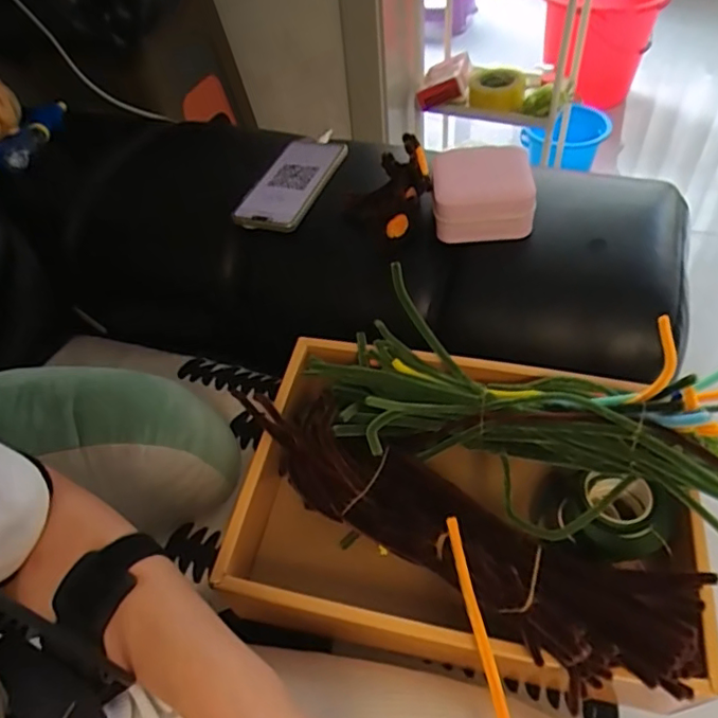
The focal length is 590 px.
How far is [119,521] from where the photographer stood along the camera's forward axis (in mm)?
352

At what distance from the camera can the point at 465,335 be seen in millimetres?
627

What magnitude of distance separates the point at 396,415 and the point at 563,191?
0.339 metres

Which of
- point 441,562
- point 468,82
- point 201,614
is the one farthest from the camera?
point 468,82

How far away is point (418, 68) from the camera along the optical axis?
1.298 metres

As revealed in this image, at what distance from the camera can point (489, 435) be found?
48.3 cm

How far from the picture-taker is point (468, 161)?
59.2 cm

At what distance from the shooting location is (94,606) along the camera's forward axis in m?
0.316

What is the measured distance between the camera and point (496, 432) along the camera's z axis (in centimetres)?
48.0

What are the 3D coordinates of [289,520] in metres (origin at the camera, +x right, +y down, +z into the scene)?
(-0.060, 0.139, 0.508)

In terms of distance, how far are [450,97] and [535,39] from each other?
4.277ft

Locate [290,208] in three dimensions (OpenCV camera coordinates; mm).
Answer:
(-74, -163, 637)

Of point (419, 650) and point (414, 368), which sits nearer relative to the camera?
point (419, 650)

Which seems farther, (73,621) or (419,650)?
(419,650)

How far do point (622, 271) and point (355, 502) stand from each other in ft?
1.078

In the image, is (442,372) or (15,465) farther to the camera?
(442,372)

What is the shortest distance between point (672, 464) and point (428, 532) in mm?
174

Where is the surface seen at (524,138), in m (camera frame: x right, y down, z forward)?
(0.429, -0.572, 1.524)

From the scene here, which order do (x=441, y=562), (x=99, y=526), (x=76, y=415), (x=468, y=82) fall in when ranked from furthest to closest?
(x=468, y=82) > (x=76, y=415) > (x=441, y=562) > (x=99, y=526)

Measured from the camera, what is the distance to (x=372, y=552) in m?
0.483

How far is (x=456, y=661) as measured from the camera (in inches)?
18.06

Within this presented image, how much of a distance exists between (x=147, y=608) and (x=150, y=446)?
0.700 ft

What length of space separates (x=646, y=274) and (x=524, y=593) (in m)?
0.312
